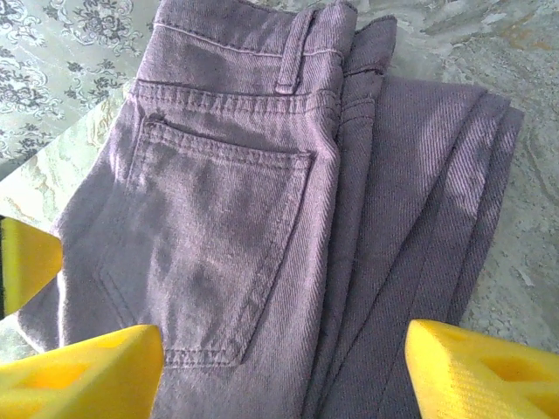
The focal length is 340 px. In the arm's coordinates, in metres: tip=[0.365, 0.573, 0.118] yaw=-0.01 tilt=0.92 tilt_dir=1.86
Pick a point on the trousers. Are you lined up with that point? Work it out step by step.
Trousers: at (286, 201)
Going straight down, the gripper lands at: (340, 347)
Gap right in the picture ≈ -0.022 m
Gap up in the picture ≈ 0.074 m
Picture right, in the arm's axes = (cos(yaw), sin(yaw)) = (cos(-0.01), sin(-0.01)) = (1.000, -0.010)
Picture up, in the arm's axes = (-sin(yaw), cos(yaw)) = (0.010, 1.000)
Move = gap right × picture right + gap up × picture up = -0.022 × (1.000, -0.010) + 0.074 × (0.010, 1.000) = (-0.021, 0.074) m
Goal = tip + move = (0.365, 0.573) + (-0.021, 0.074) = (0.344, 0.647) m
Distance to move = √((-0.021)² + 0.074²) = 0.077 m
Lined up (within 0.02 m)? 0.077 ≥ 0.02, so no
